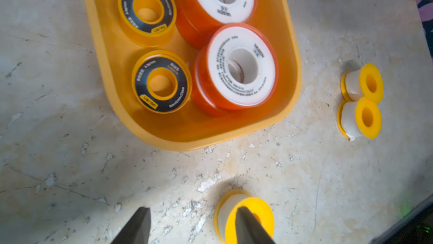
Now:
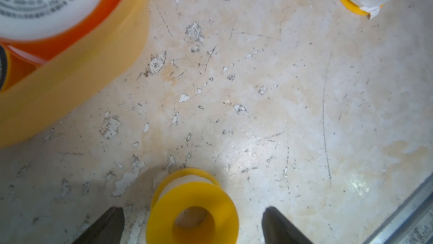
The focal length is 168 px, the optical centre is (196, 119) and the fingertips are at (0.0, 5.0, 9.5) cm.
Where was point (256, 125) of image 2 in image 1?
[284, 178]
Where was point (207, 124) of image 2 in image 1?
[260, 166]
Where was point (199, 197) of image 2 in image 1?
[259, 209]
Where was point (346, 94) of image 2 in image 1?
[331, 178]
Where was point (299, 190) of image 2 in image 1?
[297, 229]
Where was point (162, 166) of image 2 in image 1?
[230, 183]
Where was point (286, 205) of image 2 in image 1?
[288, 236]
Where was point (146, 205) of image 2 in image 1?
[213, 204]
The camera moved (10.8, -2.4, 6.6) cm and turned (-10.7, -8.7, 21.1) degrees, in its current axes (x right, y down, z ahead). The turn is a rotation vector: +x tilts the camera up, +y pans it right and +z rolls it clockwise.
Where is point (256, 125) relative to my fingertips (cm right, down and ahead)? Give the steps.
In image 1: (284, 178)
Lens distortion: small
With the camera's turn undone = (284, 178) rotated by (10.7, 8.7, -21.1) degrees = (327, 107)
Shift in x = 327 − 256 = 71 px
Pixels from centre = 327 − 196 = 131 px
Depth = (focal length × move right − pixels from centre × move ahead) / shift = (168 × 10.8 − 131 × 6.6) / 71 = (1814.4 − 864.6) / 71 = 949.8 / 71 = 13.4 cm
Right of the camera = (x − centre x) × depth / focal length = (256 − 196) × 13.4 / 168 = 4.8 cm
Down from the camera = (y − centre y) × depth / focal length = (125 − 119) × 13.4 / 168 = 0.5 cm
Offset = (right, down, depth) − fingertips = (4.8, 0.5, 13.4) − (0.0, 5.0, 9.5) = (4.8, -4.5, 3.9) cm
Between the fingers? no
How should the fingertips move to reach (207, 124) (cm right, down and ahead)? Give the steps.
In image 1: (260, 166)
Lens distortion: small
With the camera's turn undone = (260, 166) rotated by (10.7, 8.7, -21.1) degrees = (297, 104)
Shift in x = 297 − 207 = 90 px
Pixels from centre = 297 − 196 = 101 px
Depth = (focal length × move right − pixels from centre × move ahead) / shift = (168 × 10.8 − 101 × 6.6) / 90 = (1814.4 − 666.6) / 90 = 1147.8 / 90 = 12.8 cm
Right of the camera = (x − centre x) × depth / focal length = (207 − 196) × 12.8 / 168 = 0.8 cm
Down from the camera = (y − centre y) × depth / focal length = (124 − 119) × 12.8 / 168 = 0.4 cm
Offset = (right, down, depth) − fingertips = (0.8, 0.4, 12.8) − (0.0, 5.0, 9.5) = (0.8, -4.6, 3.3) cm
Between the fingers? no
